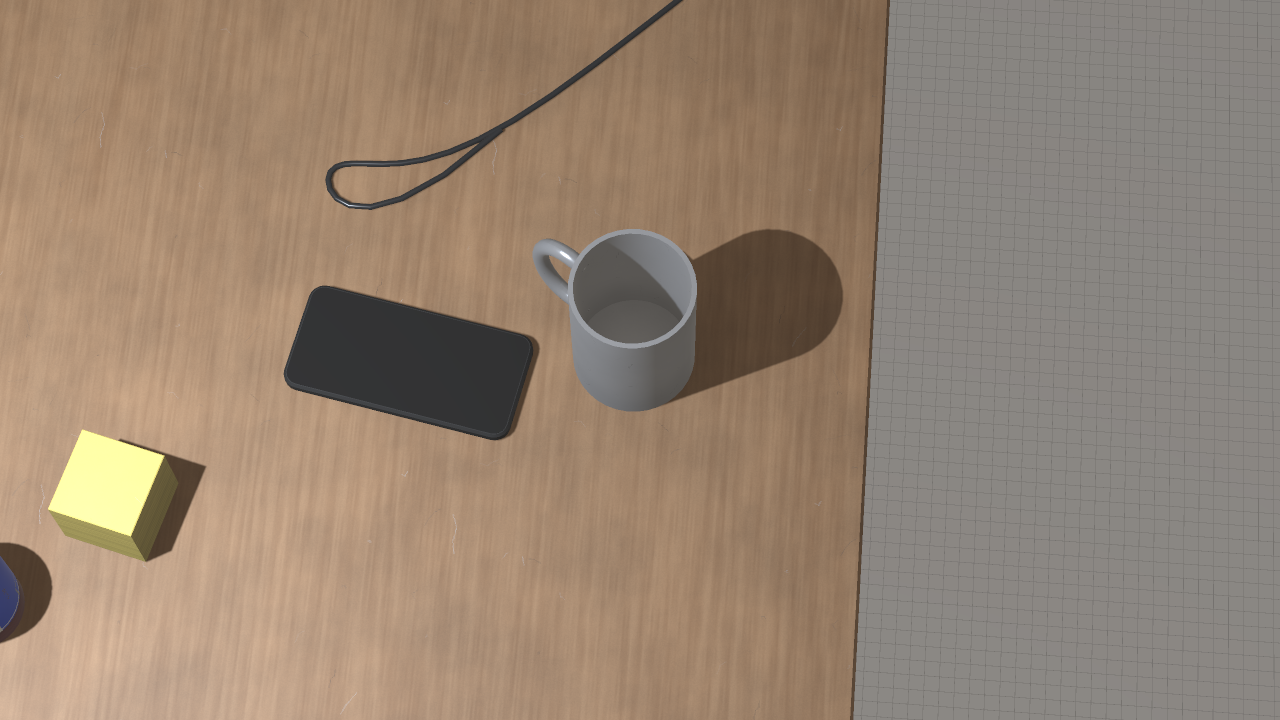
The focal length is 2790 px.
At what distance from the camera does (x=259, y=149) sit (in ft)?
5.805

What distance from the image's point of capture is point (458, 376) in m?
1.704

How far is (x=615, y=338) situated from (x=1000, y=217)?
2.769 feet

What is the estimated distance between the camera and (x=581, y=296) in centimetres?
167.1

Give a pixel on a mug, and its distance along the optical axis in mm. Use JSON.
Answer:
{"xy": [627, 307], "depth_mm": 1725}

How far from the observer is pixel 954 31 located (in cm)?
255.0

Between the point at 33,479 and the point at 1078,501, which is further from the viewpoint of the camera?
the point at 1078,501

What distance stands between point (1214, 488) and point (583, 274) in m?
0.925

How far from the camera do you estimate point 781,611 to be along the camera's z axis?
165.8cm

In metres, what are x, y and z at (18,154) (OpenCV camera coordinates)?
(-0.394, -0.130, 1.769)

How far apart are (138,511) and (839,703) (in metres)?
0.425

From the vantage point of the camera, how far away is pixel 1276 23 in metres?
2.551

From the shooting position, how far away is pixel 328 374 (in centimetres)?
170.5

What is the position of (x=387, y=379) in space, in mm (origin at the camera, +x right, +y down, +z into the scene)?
(-154, 12, 1704)

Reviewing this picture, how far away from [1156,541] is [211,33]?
0.988 metres

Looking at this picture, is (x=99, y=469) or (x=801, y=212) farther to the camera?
(x=801, y=212)

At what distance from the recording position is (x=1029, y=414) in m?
2.416
